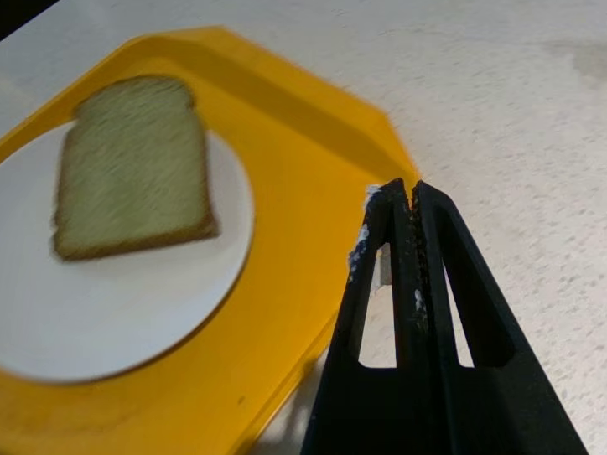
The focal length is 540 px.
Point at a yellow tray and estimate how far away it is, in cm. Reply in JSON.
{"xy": [292, 125], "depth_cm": 43.2}
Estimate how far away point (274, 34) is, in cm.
49.1
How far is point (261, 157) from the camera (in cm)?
42.2
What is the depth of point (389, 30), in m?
0.492
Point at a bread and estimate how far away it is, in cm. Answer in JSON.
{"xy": [133, 164], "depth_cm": 38.3}
